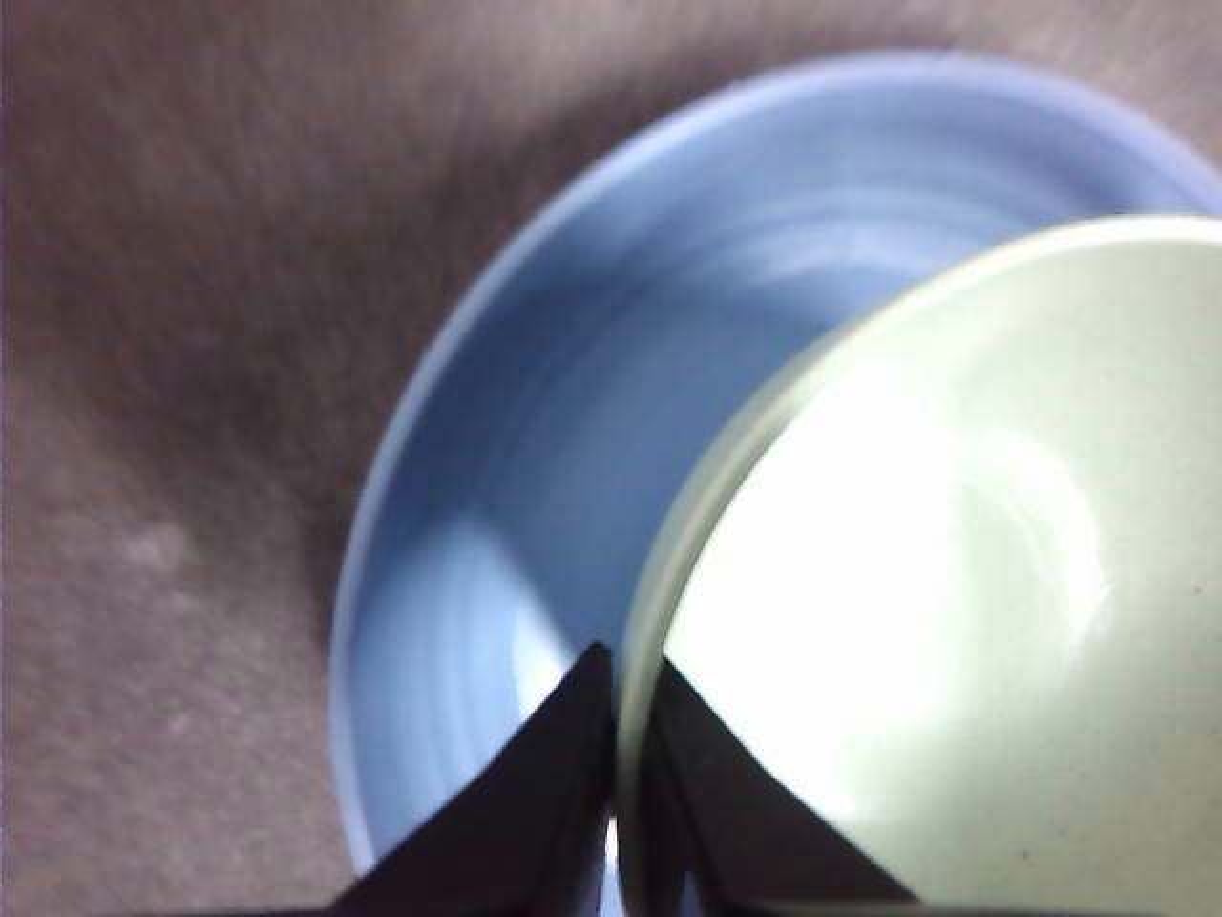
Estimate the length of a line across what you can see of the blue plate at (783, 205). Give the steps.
Real size ≈ 15.4 cm
Edges: (334, 629), (1051, 78)
Apparent size = √((1051 - 334)² + (629 - 78)²) = 904 px
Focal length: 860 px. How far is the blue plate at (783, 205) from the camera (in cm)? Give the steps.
Depth = focal length · real size / apparent size = 860 · 15.4 / 904 = 14.7 cm
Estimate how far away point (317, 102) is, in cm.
14.5
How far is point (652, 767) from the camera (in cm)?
9.4
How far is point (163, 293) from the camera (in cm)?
14.2
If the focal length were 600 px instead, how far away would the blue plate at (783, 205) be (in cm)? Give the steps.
Depth = focal length · real size / apparent size = 600 · 15.4 / 904 = 10.2 cm
